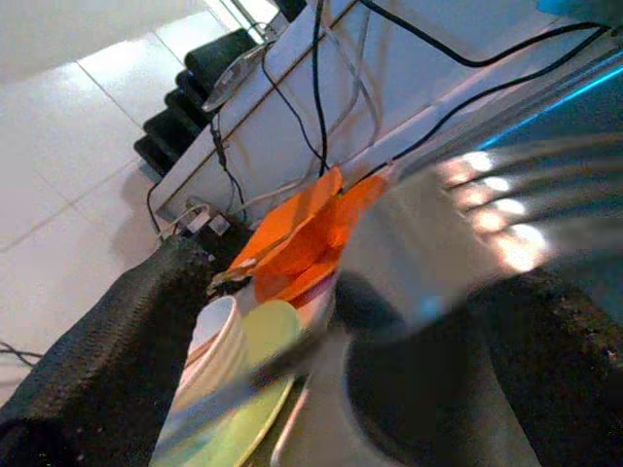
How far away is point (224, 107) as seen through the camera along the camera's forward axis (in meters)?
0.62

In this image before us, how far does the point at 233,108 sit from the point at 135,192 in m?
0.43

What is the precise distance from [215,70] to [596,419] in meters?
0.72

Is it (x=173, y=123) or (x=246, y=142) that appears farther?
(x=173, y=123)

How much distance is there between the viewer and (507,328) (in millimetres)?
80

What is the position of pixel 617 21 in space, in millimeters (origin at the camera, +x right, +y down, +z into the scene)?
(262, -177, 333)

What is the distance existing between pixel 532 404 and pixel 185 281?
7.4cm

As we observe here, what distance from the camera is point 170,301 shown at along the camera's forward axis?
77 millimetres

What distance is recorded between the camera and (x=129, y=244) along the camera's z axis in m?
0.88

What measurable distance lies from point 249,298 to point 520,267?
0.53 meters

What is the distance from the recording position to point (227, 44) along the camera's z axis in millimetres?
727

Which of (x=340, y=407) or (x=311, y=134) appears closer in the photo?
(x=340, y=407)

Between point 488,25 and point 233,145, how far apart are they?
43.3cm

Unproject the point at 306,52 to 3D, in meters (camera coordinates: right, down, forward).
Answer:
(-0.007, -0.232, 0.511)

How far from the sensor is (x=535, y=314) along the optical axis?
7.3cm

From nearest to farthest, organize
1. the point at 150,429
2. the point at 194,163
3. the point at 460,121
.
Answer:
1. the point at 150,429
2. the point at 460,121
3. the point at 194,163

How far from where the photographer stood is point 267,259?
430mm

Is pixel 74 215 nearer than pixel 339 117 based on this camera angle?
No

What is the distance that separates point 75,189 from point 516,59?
0.85 metres

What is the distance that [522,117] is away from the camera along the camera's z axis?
0.39 meters

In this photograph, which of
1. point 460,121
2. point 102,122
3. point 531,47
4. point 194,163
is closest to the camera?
point 531,47

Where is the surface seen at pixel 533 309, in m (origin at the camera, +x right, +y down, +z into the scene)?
(0.042, 0.015, 0.074)

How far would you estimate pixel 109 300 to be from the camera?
0.227ft
